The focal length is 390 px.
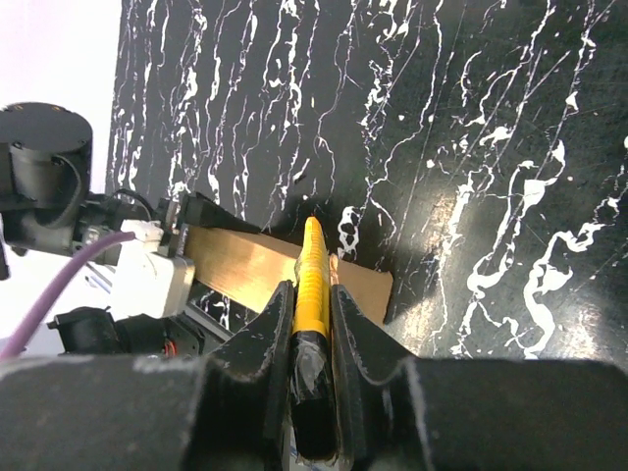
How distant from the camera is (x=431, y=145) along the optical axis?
312mm

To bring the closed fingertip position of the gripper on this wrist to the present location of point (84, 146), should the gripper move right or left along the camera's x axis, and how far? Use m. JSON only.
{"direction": "left", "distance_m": 0.166}

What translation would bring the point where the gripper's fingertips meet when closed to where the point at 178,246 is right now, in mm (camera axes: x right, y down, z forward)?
(-97, -14, 122)

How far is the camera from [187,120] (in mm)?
525

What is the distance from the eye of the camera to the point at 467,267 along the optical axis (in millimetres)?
299

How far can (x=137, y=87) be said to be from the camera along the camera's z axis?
609 millimetres

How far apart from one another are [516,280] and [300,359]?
9.21 inches

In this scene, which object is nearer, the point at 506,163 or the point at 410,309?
the point at 506,163

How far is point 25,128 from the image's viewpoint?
0.852 feet

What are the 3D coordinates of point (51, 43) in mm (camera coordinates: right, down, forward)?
(-439, -323, 626)

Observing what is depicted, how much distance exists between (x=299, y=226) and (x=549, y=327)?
9.51 inches

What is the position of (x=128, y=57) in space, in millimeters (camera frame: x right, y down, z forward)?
(-312, -299, 625)

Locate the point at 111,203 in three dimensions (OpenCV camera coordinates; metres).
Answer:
(-0.170, -0.030, 0.315)

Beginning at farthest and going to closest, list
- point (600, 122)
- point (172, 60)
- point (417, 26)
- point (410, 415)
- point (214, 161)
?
1. point (172, 60)
2. point (214, 161)
3. point (417, 26)
4. point (600, 122)
5. point (410, 415)

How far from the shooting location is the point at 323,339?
10.4 cm

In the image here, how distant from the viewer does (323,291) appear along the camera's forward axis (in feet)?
0.419

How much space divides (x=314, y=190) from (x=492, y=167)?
17.1 centimetres

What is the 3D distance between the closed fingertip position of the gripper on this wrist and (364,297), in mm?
180

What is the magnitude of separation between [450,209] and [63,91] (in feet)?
2.265

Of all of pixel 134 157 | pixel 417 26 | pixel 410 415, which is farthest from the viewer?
pixel 134 157

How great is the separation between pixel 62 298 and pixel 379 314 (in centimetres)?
71.2

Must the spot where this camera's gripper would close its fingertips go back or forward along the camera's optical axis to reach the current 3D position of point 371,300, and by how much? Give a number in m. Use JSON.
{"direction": "forward", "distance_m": 0.179}

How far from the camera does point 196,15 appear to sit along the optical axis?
0.502 meters

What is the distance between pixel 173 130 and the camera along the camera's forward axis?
0.550m

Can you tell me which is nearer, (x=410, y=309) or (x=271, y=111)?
(x=410, y=309)

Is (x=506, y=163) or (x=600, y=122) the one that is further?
(x=506, y=163)

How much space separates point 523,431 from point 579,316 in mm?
277
